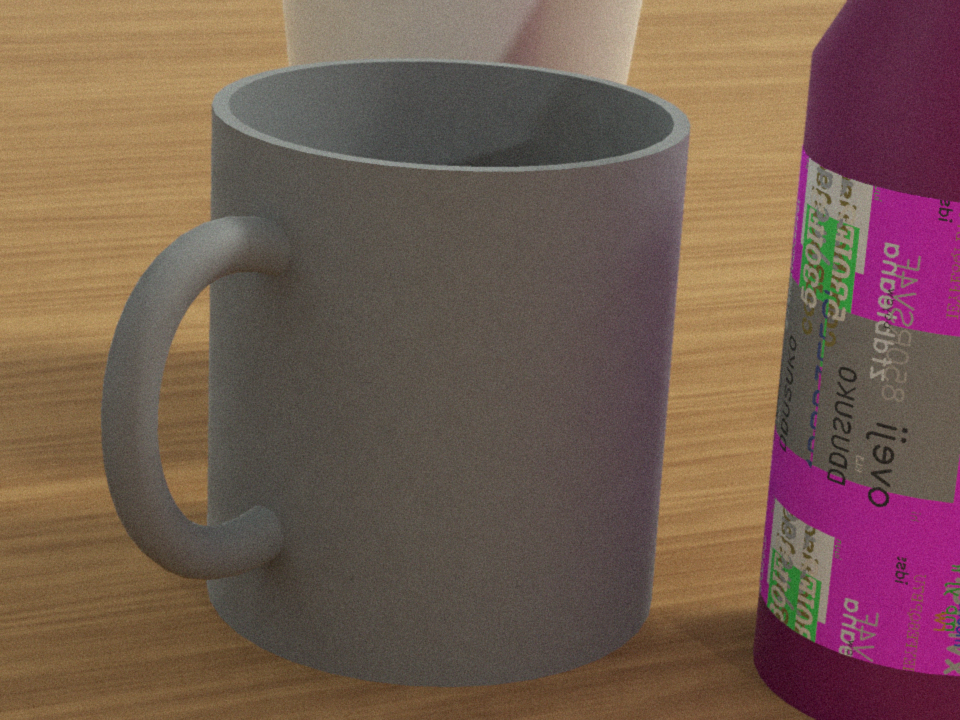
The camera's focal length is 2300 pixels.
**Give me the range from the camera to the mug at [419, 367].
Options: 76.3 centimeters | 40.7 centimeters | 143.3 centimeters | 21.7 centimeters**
40.7 centimeters

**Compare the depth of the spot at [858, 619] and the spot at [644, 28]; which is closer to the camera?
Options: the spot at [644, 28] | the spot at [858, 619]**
the spot at [858, 619]

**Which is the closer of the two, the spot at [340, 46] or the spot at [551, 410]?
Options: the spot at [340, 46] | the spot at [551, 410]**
the spot at [551, 410]

